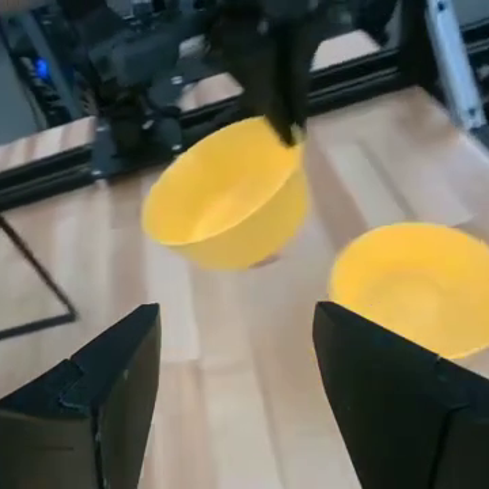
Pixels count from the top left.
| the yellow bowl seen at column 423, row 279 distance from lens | 14.0 inches |
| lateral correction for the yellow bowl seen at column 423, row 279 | Right |
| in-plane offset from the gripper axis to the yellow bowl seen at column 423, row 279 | 6.7 inches right / 3.5 inches down |
